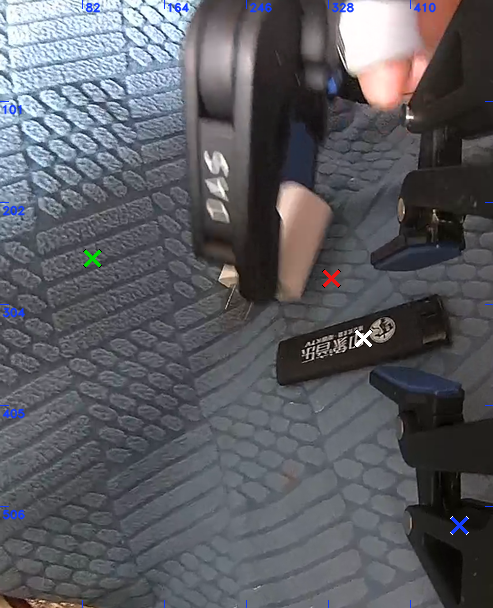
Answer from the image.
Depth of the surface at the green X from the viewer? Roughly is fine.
187 millimetres from the camera.
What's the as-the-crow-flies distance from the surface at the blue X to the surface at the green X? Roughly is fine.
approx 175 millimetres
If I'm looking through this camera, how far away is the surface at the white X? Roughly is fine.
The camera is 177 millimetres from the surface at the white X.
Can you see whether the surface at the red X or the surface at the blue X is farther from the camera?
My answer is the surface at the red X.
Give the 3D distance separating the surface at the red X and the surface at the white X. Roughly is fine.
Around 45 millimetres.
